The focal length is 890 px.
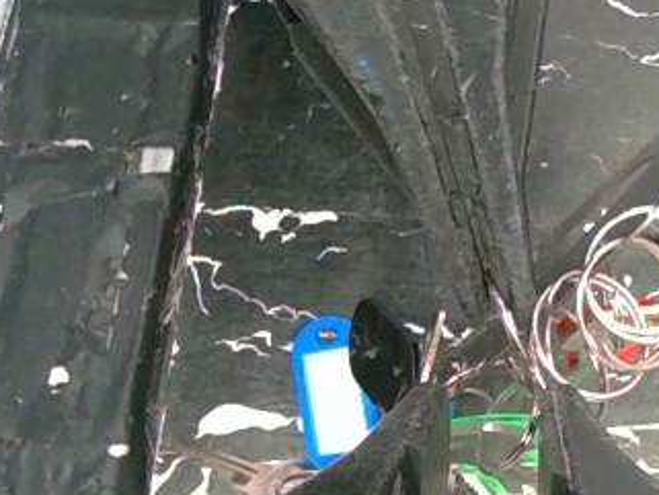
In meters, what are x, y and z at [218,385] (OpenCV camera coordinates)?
(-0.031, 0.041, 0.278)

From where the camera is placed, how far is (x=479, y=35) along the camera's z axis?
5.36 inches

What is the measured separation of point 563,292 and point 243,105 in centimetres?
17.8

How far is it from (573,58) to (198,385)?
162mm

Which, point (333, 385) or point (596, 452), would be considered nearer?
point (596, 452)

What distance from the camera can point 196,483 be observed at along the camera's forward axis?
0.27 m

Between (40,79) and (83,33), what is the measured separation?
21 mm

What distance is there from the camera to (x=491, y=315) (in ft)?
0.52

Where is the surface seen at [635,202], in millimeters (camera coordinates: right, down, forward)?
(53, -8, 149)

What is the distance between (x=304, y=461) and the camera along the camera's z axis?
26.4 cm

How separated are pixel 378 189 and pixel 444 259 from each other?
0.466 feet

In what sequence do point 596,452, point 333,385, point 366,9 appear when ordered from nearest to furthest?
point 596,452 < point 366,9 < point 333,385

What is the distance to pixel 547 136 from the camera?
29.0 centimetres

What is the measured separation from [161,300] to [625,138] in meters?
0.16

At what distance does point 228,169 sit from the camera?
11.93 inches

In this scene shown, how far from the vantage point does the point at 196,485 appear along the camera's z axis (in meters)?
0.27

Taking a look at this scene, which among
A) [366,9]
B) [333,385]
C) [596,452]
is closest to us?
[596,452]

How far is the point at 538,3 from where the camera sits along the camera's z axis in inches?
7.23

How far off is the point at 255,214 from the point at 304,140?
0.03 meters

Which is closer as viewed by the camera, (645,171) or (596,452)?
(596,452)

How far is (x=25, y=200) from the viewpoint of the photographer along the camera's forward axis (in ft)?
1.02

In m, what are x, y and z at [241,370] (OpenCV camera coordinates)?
(-0.025, 0.037, 0.278)
